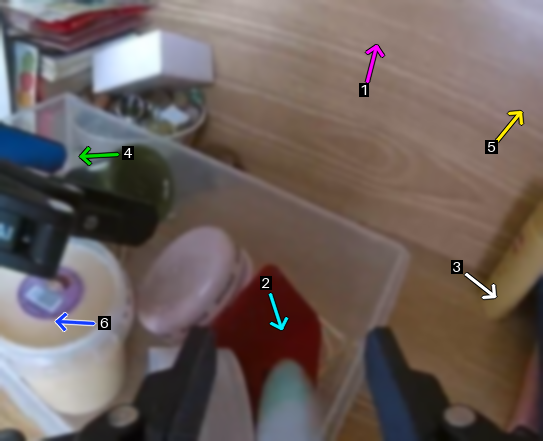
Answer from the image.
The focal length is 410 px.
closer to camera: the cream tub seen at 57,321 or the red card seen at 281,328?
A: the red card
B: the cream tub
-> B: the cream tub
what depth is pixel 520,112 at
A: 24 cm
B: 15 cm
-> A: 24 cm
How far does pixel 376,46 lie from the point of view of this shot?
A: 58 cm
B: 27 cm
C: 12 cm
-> B: 27 cm
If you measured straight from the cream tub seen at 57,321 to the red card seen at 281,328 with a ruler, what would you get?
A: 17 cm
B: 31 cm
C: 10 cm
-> C: 10 cm
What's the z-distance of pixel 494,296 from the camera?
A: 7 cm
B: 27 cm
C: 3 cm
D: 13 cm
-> B: 27 cm
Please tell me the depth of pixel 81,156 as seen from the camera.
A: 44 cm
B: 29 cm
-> B: 29 cm
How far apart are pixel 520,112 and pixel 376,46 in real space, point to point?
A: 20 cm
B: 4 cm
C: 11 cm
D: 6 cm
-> C: 11 cm
